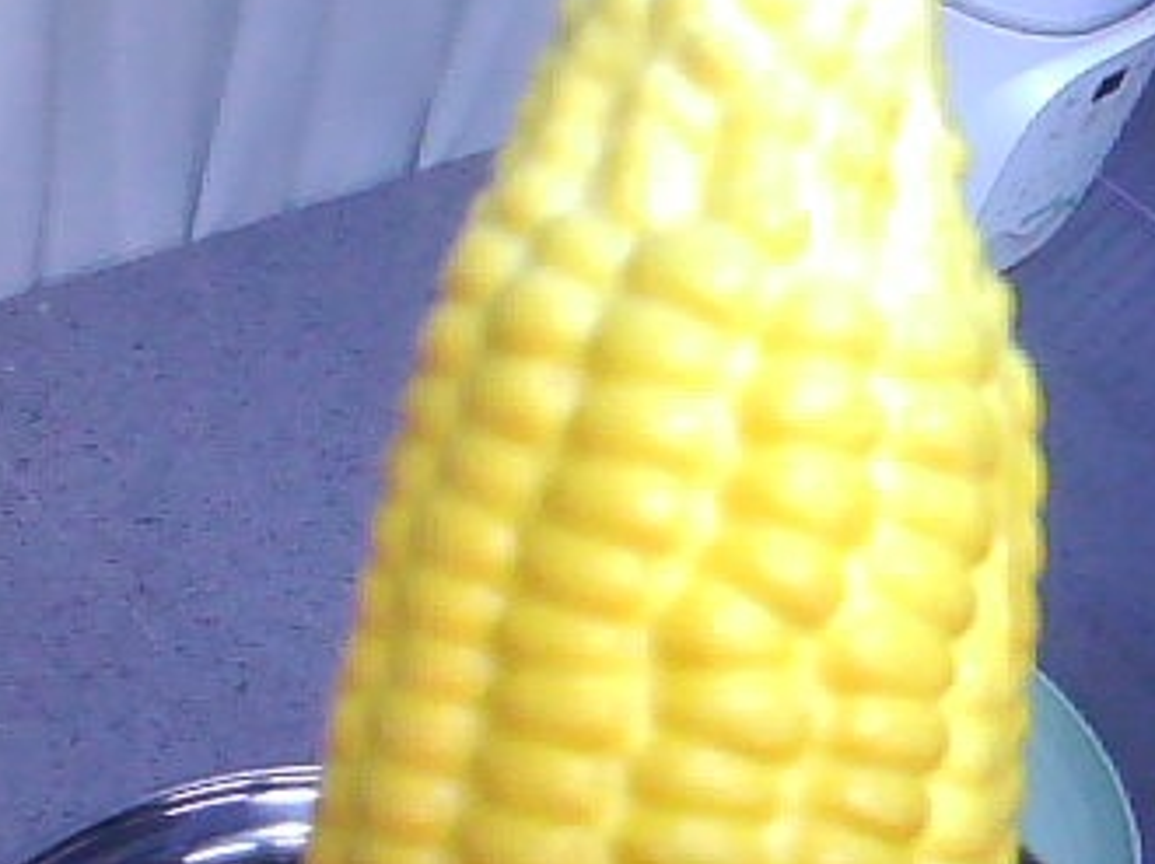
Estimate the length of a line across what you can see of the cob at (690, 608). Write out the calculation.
Physical size ≈ 3.8 cm
Edge pixels: (364, 583), (1030, 636)
Size in the image = √((1030 − 364)² + (636 − 583)²) = 668 px
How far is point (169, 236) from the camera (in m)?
0.745
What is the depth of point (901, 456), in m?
0.091
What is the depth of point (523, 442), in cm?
9.2
